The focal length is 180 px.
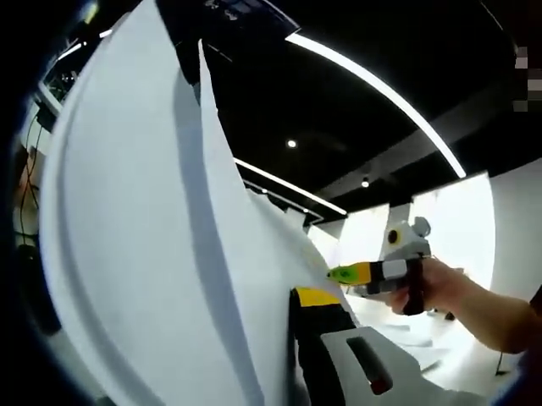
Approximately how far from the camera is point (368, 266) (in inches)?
7.31
